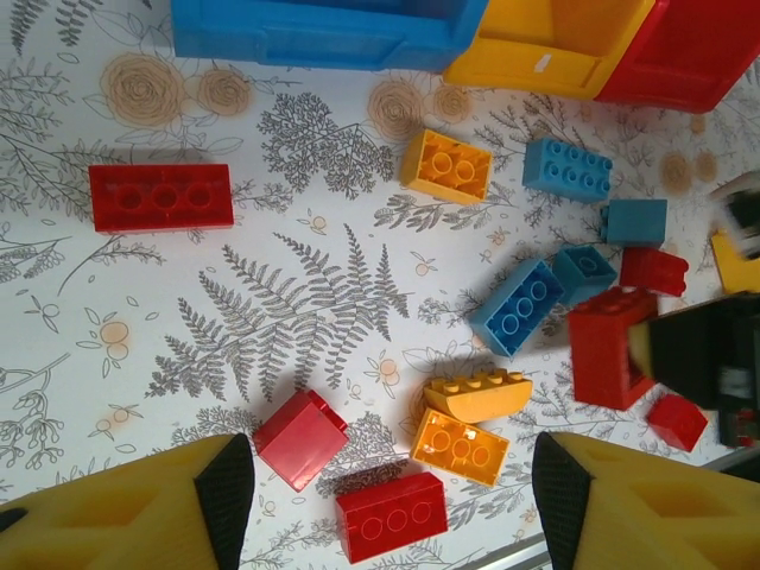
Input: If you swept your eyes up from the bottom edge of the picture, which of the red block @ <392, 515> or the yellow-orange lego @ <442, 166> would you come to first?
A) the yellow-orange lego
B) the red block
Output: B
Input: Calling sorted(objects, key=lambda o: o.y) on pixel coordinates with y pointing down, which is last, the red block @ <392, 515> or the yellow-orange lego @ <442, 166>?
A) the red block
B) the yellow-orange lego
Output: A
